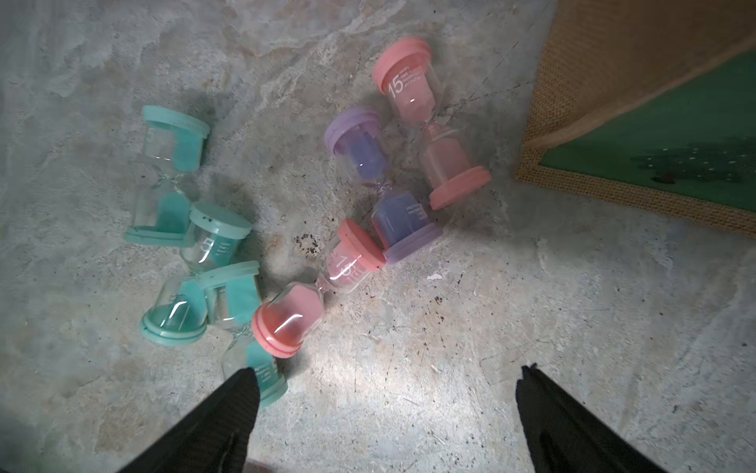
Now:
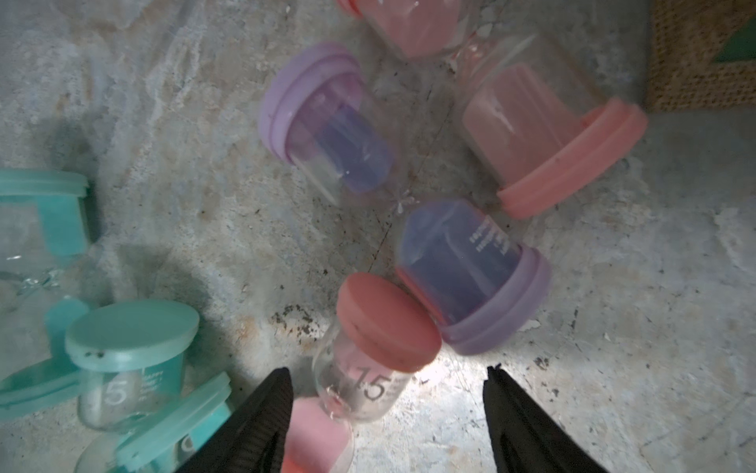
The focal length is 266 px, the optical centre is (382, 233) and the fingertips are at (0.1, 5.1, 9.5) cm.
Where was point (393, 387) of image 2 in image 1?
[357, 272]
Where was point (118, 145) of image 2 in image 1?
[233, 116]
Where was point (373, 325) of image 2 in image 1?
[354, 236]
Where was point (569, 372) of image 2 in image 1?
[451, 308]
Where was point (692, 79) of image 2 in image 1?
[531, 170]
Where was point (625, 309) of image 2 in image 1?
[486, 279]
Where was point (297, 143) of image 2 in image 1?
[340, 145]
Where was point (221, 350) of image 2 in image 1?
[256, 251]
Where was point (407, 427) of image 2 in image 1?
[355, 322]
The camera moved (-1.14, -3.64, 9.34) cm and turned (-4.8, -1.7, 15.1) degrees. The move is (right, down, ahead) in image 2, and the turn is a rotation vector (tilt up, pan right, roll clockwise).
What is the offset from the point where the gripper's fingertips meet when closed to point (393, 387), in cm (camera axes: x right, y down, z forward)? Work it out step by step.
Same point in image 1: (357, 272)
Lens distortion: small
Corrected for the turn = (357, 272) rotated by (4.8, 1.7, -15.1) degrees = (373, 254)
Disparity in y = 254 - 387 = -133 px
Pixels from centre = 254 - 233 = 21 px
Depth = (focal length × move down - pixels from centre × move ahead) / disparity = (266 × (-3.64) - 21 × 9.34) / (-133) = (-968.24 - 196.14) / (-133) = -1164.38 / (-133) = 8.8 cm
Right of the camera ≈ 0.3 cm
Down from the camera ≈ 4.7 cm
Offset = (right, down, depth) - fingertips = (0.3, 4.7, 8.8) - (0.1, 5.1, 9.5) = (0.2, -0.4, -0.7) cm
Between the fingers? yes
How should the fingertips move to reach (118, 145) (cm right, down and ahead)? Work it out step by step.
Same point in image 1: (233, 116)
Lens distortion: small
Corrected for the turn = (233, 116) rotated by (4.8, 1.7, -15.1) degrees = (210, 134)
Disparity in x = 210 - 118 = 92 px
Pixels from centre = 210 - 382 = -172 px
Depth = (focal length × move right - pixels from centre × move ahead) / disparity = (266 × (-1.14) - (-172) × 9.34) / 92 = (-303.24 - (-1606.48)) / 92 = 1303.24 / 92 = 14.2 cm
Right of the camera ≈ -14.2 cm
Down from the camera ≈ -4.4 cm
Offset = (right, down, depth) - fingertips = (-14.2, -4.4, 14.2) - (0.1, 5.1, 9.5) = (-14.3, -9.5, 4.7) cm
Between the fingers? no
